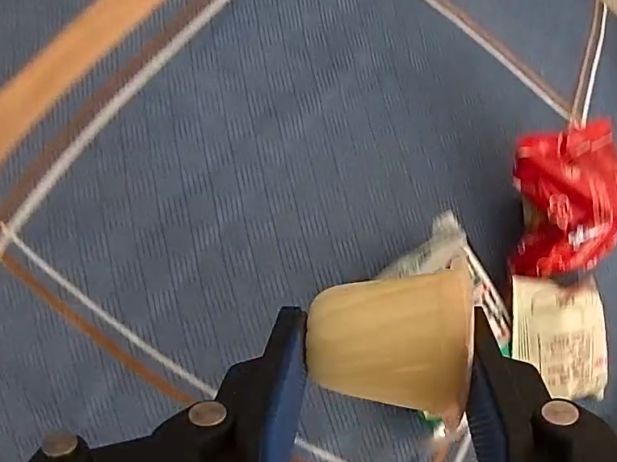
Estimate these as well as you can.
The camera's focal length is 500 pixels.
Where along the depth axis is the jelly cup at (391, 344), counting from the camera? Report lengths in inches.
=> 4.0 in
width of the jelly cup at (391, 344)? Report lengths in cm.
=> 3.6 cm
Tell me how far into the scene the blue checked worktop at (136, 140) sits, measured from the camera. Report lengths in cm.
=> 17.4 cm
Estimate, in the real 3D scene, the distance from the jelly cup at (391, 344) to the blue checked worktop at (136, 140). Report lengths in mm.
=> 131 mm
